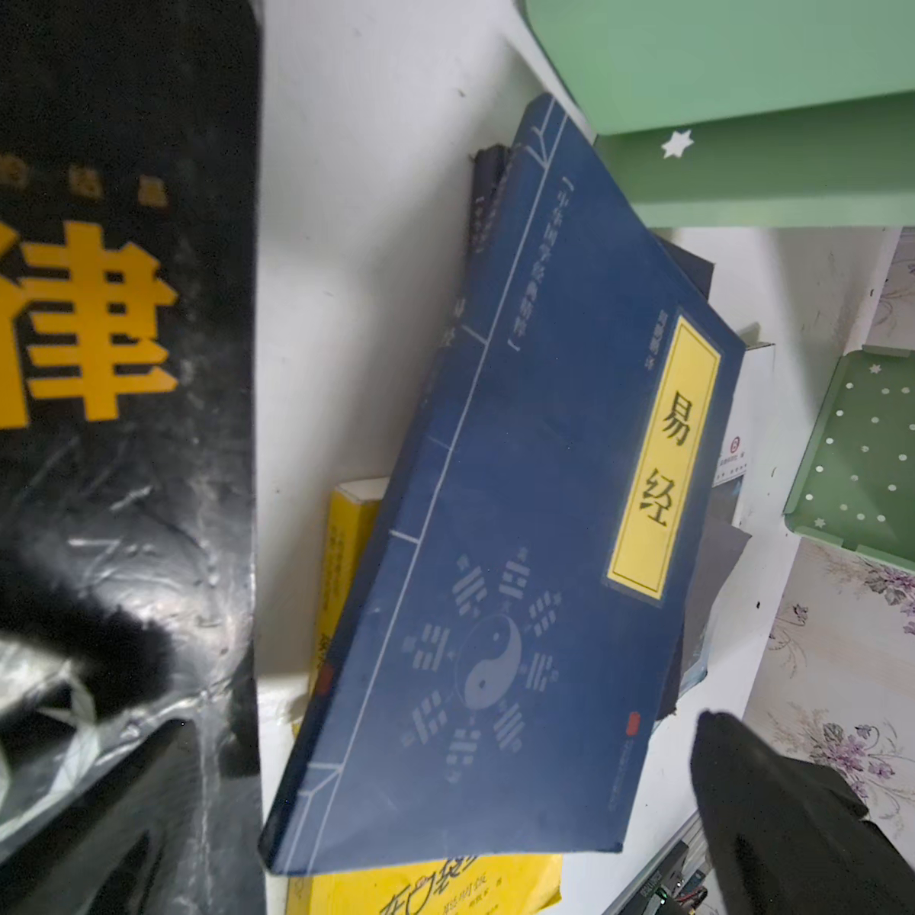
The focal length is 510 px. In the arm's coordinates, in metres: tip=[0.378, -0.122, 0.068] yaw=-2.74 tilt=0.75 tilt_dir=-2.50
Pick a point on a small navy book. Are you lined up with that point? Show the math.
Small navy book: at (473, 735)
Going straight down, the gripper lands at: (356, 662)
Offset right in the picture ≈ 0.030 m
Offset up in the picture ≈ -0.034 m
Picture right, in the arm's axes = (cos(yaw), sin(yaw)) = (cos(-2.74), sin(-2.74)) = (-0.920, -0.391)
Picture up, in the arm's axes = (-sin(yaw), cos(yaw)) = (0.391, -0.920)
Move = offset right · picture right + offset up · picture up = 0.030 · (-0.920, -0.391) + (-0.034) · (0.391, -0.920) = (-0.041, 0.020) m
New position = tip + move = (0.378, -0.122) + (-0.041, 0.020) = (0.337, -0.102) m
Length of the move = √((-0.041)² + 0.020²) = 0.046 m
Lined up (within 0.02 m)? 0.046 ≥ 0.02, so no
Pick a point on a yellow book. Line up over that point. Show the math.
Yellow book: at (509, 884)
Going straight down, the gripper lands at: (356, 662)
Offset right in the picture ≈ 0.086 m
Offset up in the picture ≈ -0.173 m
Picture right, in the arm's axes = (cos(yaw), sin(yaw)) = (cos(-2.74), sin(-2.74)) = (-0.920, -0.391)
Picture up, in the arm's axes = (-sin(yaw), cos(yaw)) = (0.391, -0.920)
Move = offset right · picture right + offset up · picture up = 0.086 · (-0.920, -0.391) + (-0.173) · (0.391, -0.920) = (-0.147, 0.126) m
New position = tip + move = (0.378, -0.122) + (-0.147, 0.126) = (0.231, 0.004) m
Length of the move = √((-0.147)² + 0.126²) = 0.194 m
Lined up before moving (within 0.02 m)? 0.194 ≥ 0.02, so no
